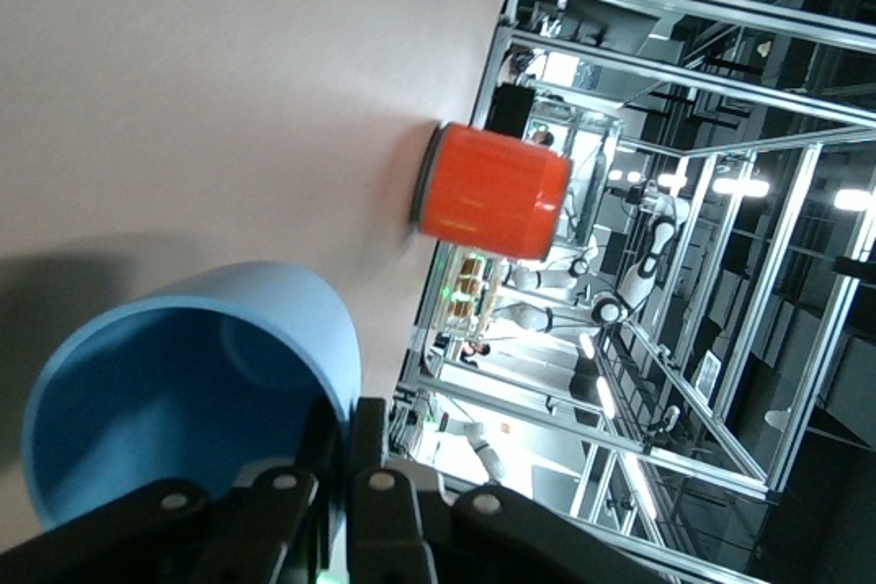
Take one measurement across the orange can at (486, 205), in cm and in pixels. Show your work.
Real span ≈ 16.4 cm
Edges: (475, 245), (505, 137)
Apparent span = sqrt((505 - 475)^2 + (245 - 137)^2) = 112 px
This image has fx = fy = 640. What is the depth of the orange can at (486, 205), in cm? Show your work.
Distance = focal length * real span / apparent span = 640 * 16.4 / 112 = 93.7 cm
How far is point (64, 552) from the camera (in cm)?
9.6
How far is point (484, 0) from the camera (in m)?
1.102
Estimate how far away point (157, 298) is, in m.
0.152
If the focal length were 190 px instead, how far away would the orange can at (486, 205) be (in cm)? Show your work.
Distance = focal length * real span / apparent span = 190 * 16.4 / 112 = 27.8 cm
